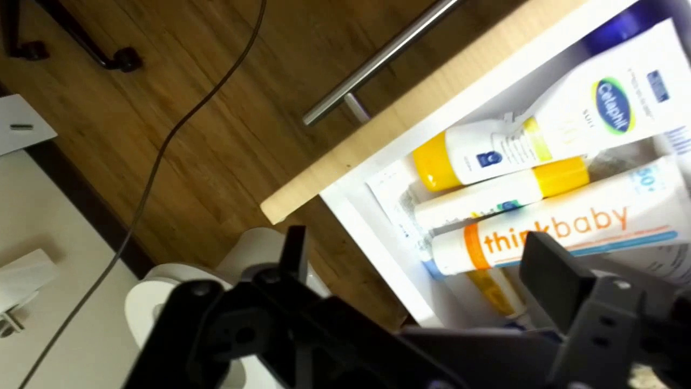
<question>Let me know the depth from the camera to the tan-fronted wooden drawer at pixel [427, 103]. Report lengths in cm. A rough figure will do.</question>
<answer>Approximately 23 cm.</answer>
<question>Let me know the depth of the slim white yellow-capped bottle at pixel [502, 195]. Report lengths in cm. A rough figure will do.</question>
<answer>Approximately 28 cm.</answer>
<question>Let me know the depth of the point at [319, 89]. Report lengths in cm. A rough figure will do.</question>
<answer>Approximately 110 cm.</answer>
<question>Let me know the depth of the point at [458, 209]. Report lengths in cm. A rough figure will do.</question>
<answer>Approximately 30 cm.</answer>
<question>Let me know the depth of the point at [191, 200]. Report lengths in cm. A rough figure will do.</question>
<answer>Approximately 137 cm.</answer>
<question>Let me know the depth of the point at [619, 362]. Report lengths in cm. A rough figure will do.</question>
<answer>Approximately 8 cm.</answer>
